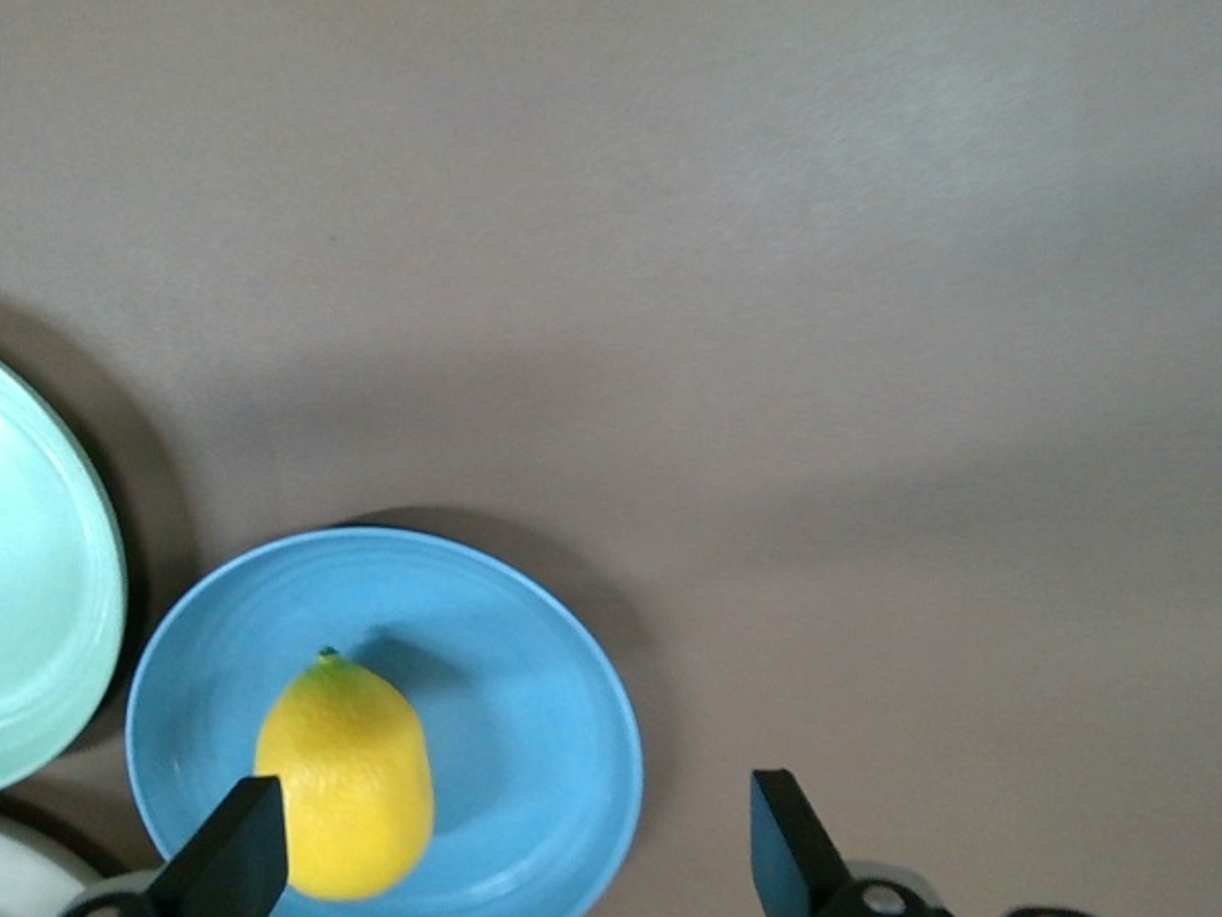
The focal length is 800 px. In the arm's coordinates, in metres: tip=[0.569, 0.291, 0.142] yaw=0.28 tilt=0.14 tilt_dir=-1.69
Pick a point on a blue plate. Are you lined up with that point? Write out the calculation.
Blue plate: pixel (518, 696)
Where the gripper would land: (560, 558)
Error right in the picture: about -0.017 m
Error up in the picture: about -0.055 m
Picture right, in the arm's axes = (cos(yaw), sin(yaw)) = (cos(0.28), sin(0.28)) = (0.961, 0.276)
Picture up, in the arm's axes = (-sin(yaw), cos(yaw)) = (-0.276, 0.961)
Move = error right * picture right + error up * picture up = -0.017 * (0.961, 0.276) + (-0.055) * (-0.276, 0.961) = (-0.001, -0.058) m
New position = tip + move = (0.569, 0.291) + (-0.001, -0.058) = (0.568, 0.233) m
Length of the move = sqrt((-0.001)^2 + (-0.058)^2) = 0.058 m
Lined up (within 0.02 m)? 0.058 >= 0.02, so no
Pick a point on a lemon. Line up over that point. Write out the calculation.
Lemon: pixel (342, 737)
Where the gripper would land: (560, 558)
Error right in the picture: about -0.072 m
Error up in the picture: about -0.047 m
Picture right, in the arm's axes = (cos(yaw), sin(yaw)) = (cos(0.28), sin(0.28)) = (0.961, 0.276)
Picture up, in the arm's axes = (-sin(yaw), cos(yaw)) = (-0.276, 0.961)
Move = error right * picture right + error up * picture up = -0.072 * (0.961, 0.276) + (-0.047) * (-0.276, 0.961) = (-0.056, -0.065) m
New position = tip + move = (0.569, 0.291) + (-0.056, -0.065) = (0.513, 0.226) m
Length of the move = sqrt((-0.056)^2 + (-0.065)^2) = 0.086 m
Lined up to begin with (within 0.02 m)? 0.086 >= 0.02, so no
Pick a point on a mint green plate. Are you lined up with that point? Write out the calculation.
Mint green plate: pixel (19, 563)
Where the gripper would land: (560, 558)
Error right in the picture: about -0.209 m
Error up in the picture: about 0.001 m
Picture right, in the arm's axes = (cos(yaw), sin(yaw)) = (cos(0.28), sin(0.28)) = (0.961, 0.276)
Picture up, in the arm's axes = (-sin(yaw), cos(yaw)) = (-0.276, 0.961)
Move = error right * picture right + error up * picture up = -0.209 * (0.961, 0.276) + 0.001 * (-0.276, 0.961) = (-0.201, -0.057) m
New position = tip + move = (0.569, 0.291) + (-0.201, -0.057) = (0.368, 0.234) m
Length of the move = sqrt((-0.201)^2 + (-0.057)^2) = 0.209 m
Lined up (within 0.02 m)? 0.209 >= 0.02, so no
